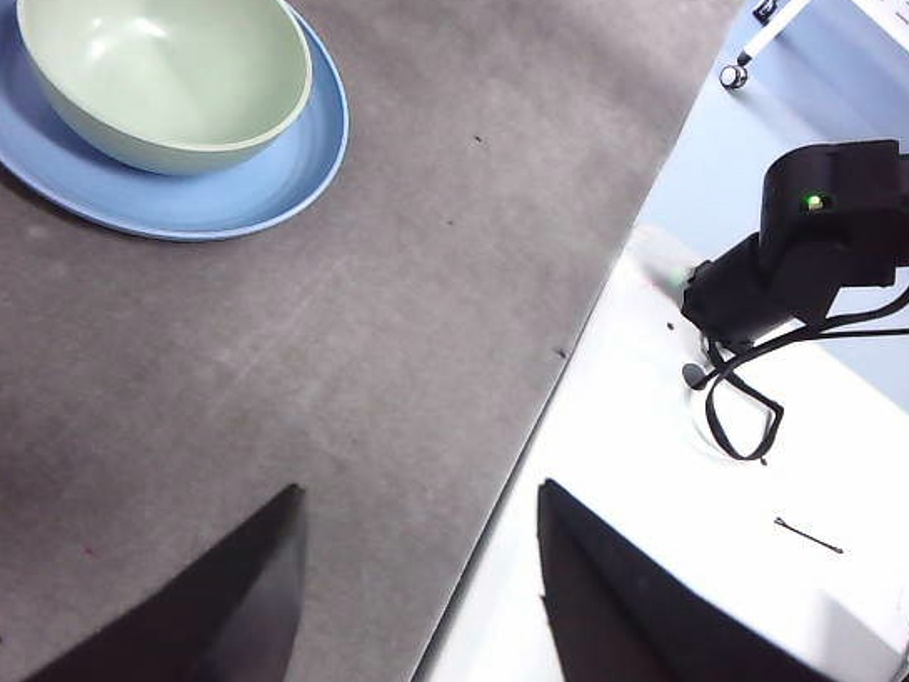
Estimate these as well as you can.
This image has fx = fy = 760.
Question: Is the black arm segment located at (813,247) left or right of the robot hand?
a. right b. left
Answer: a.

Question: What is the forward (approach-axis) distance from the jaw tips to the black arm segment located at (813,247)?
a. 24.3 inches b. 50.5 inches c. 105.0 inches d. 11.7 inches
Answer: d.

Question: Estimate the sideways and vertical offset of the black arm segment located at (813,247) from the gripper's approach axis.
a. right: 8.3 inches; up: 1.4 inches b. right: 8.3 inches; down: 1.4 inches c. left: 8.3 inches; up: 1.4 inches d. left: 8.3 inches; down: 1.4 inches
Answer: b.

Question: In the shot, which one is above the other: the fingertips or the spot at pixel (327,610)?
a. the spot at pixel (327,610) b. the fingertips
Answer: b.

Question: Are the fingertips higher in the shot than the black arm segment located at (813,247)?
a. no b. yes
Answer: a.

